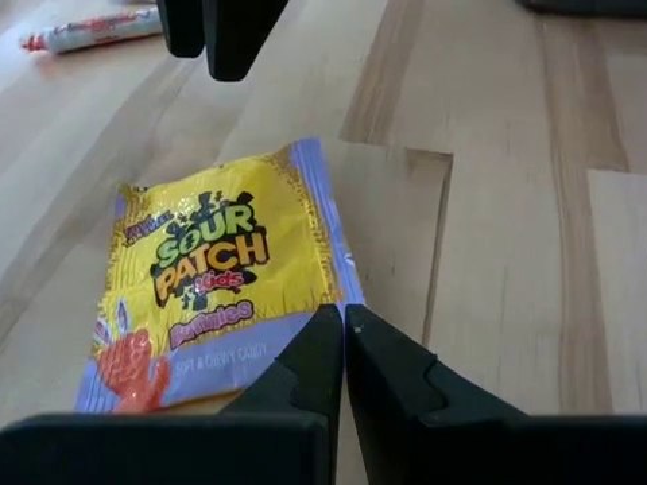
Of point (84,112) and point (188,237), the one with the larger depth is point (84,112).
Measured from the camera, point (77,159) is 0.175 m away.
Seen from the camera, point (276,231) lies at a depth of 0.131 m.
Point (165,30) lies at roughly 0.153 m from the camera.
